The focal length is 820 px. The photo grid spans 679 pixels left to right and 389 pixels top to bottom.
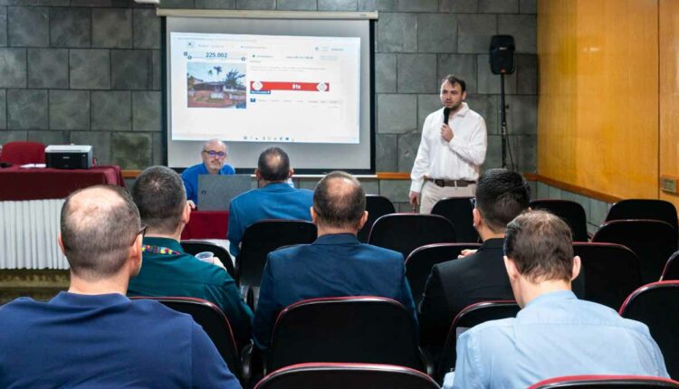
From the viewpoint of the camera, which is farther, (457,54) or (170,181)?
(457,54)

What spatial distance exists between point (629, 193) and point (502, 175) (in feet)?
11.7

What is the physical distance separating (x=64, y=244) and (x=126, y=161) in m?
6.90

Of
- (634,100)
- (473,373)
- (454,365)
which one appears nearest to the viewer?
(473,373)

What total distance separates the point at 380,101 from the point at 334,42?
76 centimetres

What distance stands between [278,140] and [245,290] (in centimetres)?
447

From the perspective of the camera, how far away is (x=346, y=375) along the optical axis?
1642 millimetres

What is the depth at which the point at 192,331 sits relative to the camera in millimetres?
1577

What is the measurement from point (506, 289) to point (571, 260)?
0.76 m

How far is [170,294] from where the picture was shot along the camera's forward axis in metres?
2.59

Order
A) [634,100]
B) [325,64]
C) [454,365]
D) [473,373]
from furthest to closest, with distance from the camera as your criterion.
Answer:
[325,64]
[634,100]
[454,365]
[473,373]

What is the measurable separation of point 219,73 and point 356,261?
18.9 ft

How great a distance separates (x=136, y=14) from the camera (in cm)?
827

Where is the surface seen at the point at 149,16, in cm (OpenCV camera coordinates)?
(-191, -180, 827)

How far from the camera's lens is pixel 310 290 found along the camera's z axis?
8.95 feet

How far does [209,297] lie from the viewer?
2.62m

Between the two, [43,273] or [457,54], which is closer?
[43,273]

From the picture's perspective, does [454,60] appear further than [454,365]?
Yes

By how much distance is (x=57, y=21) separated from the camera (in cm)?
826

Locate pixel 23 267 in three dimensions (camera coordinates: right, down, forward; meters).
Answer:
(-2.32, 0.54, 6.04)

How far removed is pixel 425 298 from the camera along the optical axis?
277 centimetres

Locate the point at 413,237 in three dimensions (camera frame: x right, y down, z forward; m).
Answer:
(0.39, 0.23, 4.33)

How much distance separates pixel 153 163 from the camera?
27.6 ft
